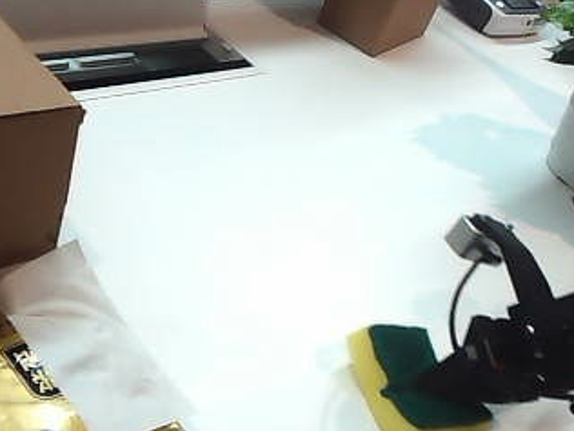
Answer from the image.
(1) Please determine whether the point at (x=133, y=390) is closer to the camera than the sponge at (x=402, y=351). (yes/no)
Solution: Yes.
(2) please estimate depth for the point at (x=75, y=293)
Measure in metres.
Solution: I'd estimate 0.480 metres.
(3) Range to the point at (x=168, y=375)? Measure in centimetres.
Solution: I'd estimate 53.8 centimetres.
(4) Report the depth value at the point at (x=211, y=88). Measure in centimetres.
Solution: Estimated at 87.4 centimetres.
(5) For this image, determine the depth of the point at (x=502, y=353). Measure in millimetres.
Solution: Looks like 532 millimetres.
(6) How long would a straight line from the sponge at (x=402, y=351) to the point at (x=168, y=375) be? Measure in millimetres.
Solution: About 173 millimetres apart.
